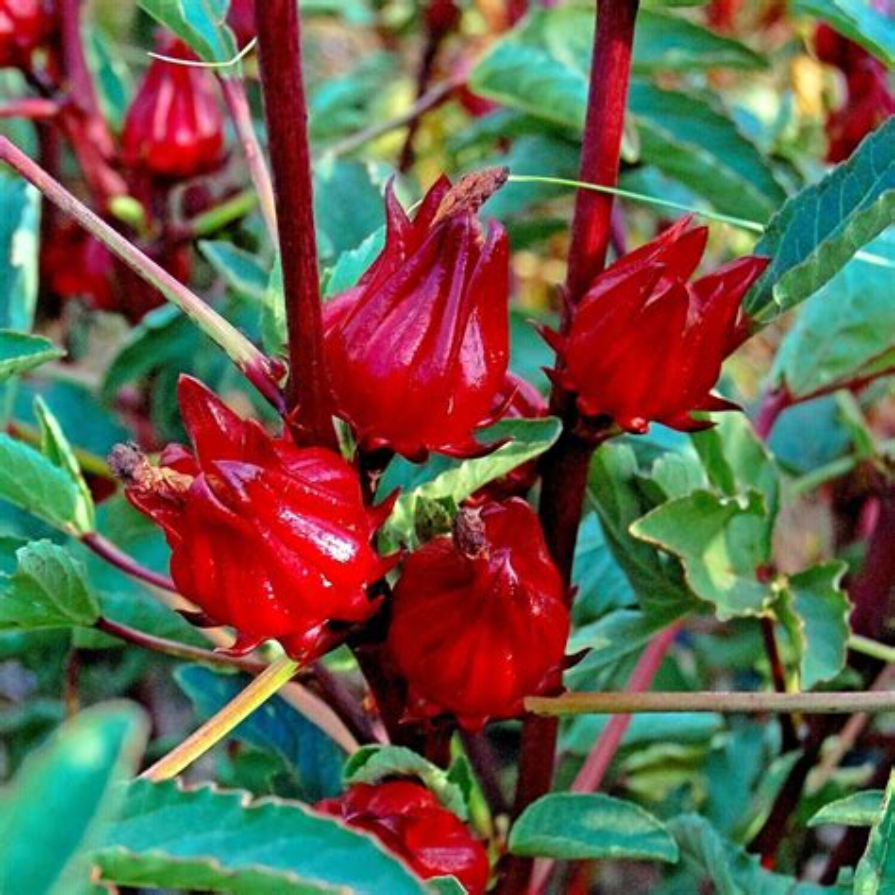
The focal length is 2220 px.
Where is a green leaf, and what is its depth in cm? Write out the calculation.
Location: (656, 114)
Edge pixels: (505, 38), (784, 193)
Size in pixels = sqrt((784 - 505)^2 + (193 - 38)^2) = 319 px
Real size: about 7.8 cm
Distance = focal length * real size / size in pixels = 2220 * 7.8 / 319 = 54.3 cm
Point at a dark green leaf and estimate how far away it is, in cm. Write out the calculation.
Location: (590, 829)
Edge pixels: (514, 824), (673, 841)
Size in pixels = sqrt((673 - 514)^2 + (841 - 824)^2) = 160 px
Real size: about 2.9 cm
Distance = focal length * real size / size in pixels = 2220 * 2.9 / 160 = 40.2 cm
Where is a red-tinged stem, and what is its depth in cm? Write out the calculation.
Location: (250, 148)
Edge pixels: (229, 76), (276, 240)
Size in pixels = sqrt((276 - 229)^2 + (240 - 76)^2) = 171 px
Real size: about 3.5 cm
Distance = focal length * real size / size in pixels = 2220 * 3.5 / 171 = 45.4 cm
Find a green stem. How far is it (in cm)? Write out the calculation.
Location: (639, 199)
Edge pixels: (510, 174), (763, 227)
Size in pixels = sqrt((763 - 510)^2 + (227 - 174)^2) = 258 px
Real size: about 4.6 cm
Distance = focal length * real size / size in pixels = 2220 * 4.6 / 258 = 39.6 cm
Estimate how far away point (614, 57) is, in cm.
38.7
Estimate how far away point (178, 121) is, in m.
0.567
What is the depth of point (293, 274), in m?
0.336
